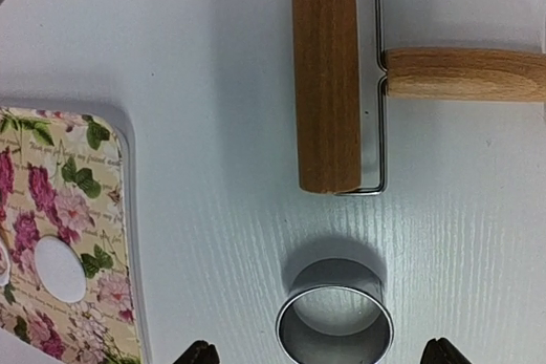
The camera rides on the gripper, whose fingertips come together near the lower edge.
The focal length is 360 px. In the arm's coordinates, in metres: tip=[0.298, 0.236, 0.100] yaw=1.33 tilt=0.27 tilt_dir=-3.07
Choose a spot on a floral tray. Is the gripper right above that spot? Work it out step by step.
Floral tray: pixel (60, 162)
Where the gripper would land: (344, 232)
Offset right in the picture ≈ -0.190 m
Offset up in the picture ≈ 0.038 m
Picture right, in the arm's axes = (cos(yaw), sin(yaw)) = (cos(1.33), sin(1.33)) = (0.238, 0.971)
Picture up, in the arm's axes = (-sin(yaw), cos(yaw)) = (-0.971, 0.238)
Move = offset right * picture right + offset up * picture up = -0.190 * (0.238, 0.971) + 0.038 * (-0.971, 0.238) = (-0.082, -0.175) m
Target = tip + move = (0.298, 0.236) + (-0.082, -0.175) = (0.216, 0.061) m
Distance to move = sqrt((-0.082)^2 + (-0.175)^2) = 0.193 m
Lined up (within 0.02 m)? 0.193 >= 0.02, so no
